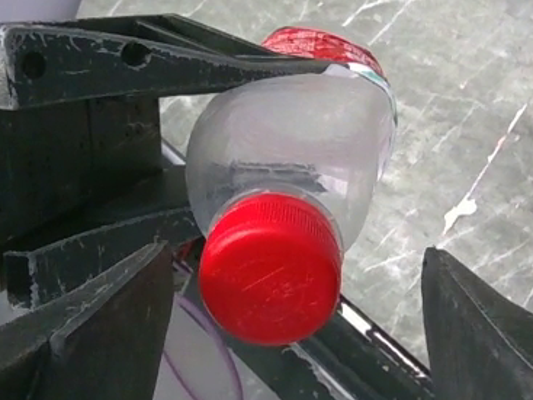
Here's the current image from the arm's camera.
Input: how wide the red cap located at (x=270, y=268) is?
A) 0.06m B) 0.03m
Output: B
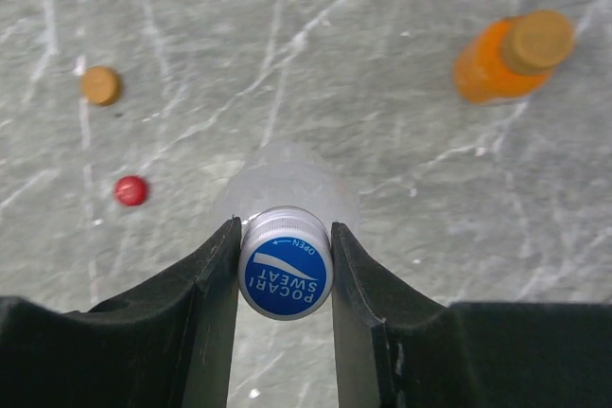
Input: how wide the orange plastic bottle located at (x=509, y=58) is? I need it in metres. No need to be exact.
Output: 0.06m.
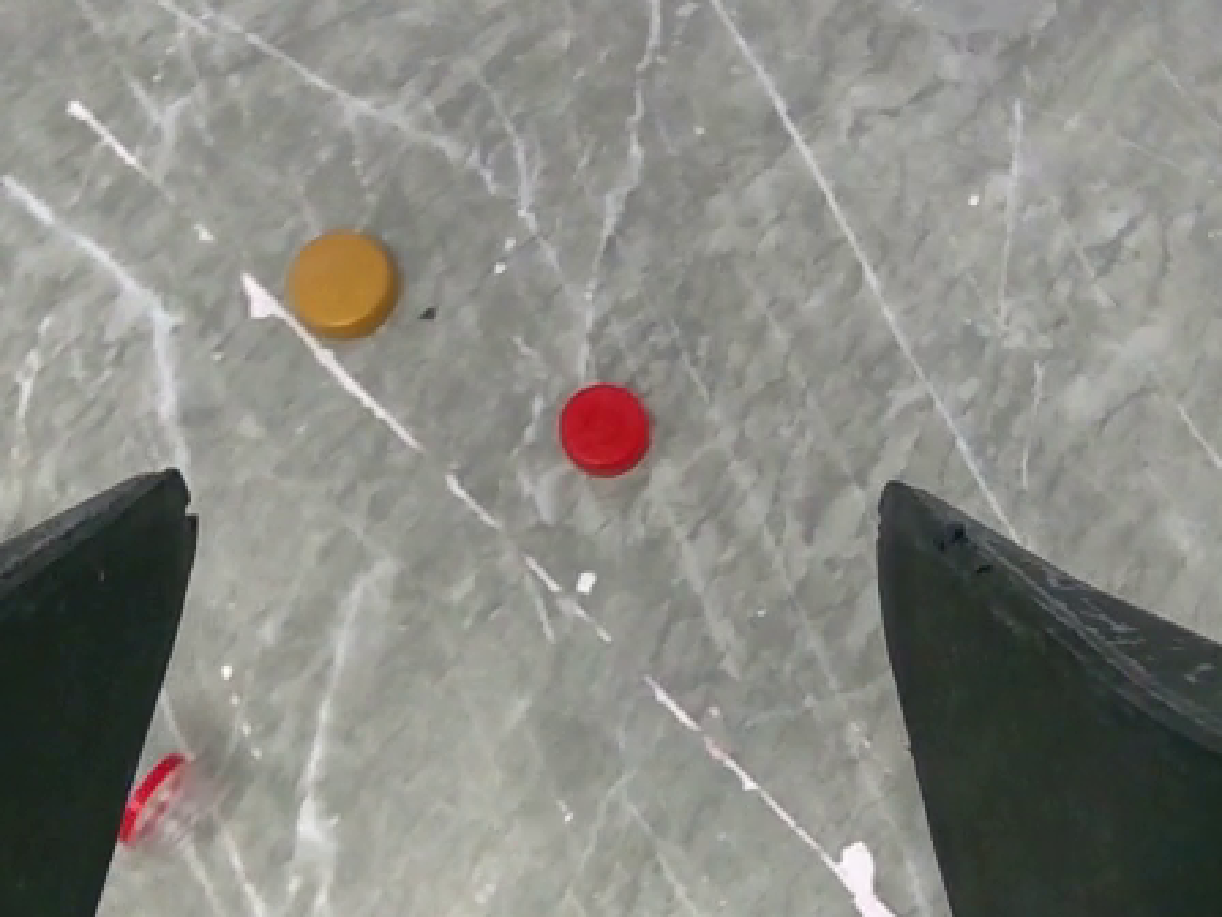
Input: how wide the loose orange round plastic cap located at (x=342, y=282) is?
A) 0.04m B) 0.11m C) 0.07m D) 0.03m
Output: A
